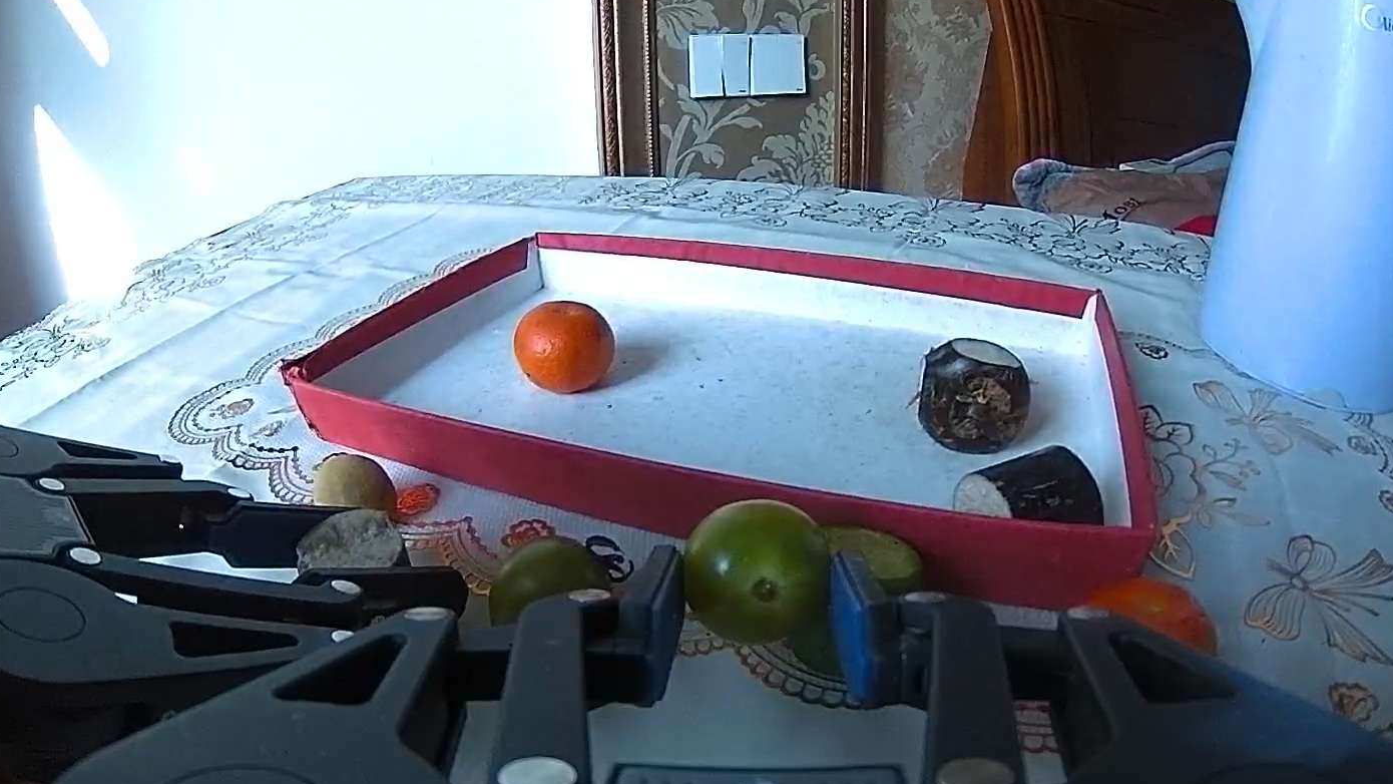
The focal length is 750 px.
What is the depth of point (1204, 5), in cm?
131.0
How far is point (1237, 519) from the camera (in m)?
0.232
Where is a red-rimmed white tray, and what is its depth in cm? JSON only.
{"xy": [765, 373], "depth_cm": 33.6}
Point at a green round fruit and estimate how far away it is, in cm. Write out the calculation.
Pixel: (759, 558)
Edge pixels: (756, 500), (756, 643)
Span in pixels = 643 - 500 = 143 px
True span ≈ 2.8 cm
Depth = focal length × true span / span in pixels = 750 × 2.8 / 143 = 14.7 cm
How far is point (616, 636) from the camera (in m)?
0.099
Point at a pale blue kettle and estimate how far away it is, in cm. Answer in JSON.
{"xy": [1332, 273], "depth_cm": 29.3}
